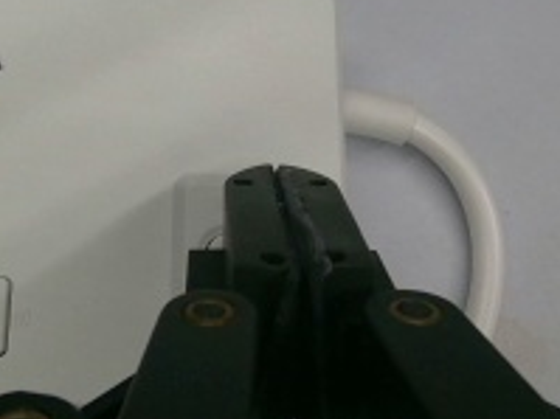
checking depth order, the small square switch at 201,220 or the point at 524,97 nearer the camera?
The small square switch at 201,220.
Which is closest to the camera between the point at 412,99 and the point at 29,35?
I'd say the point at 29,35.
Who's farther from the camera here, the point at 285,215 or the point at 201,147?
My answer is the point at 201,147.
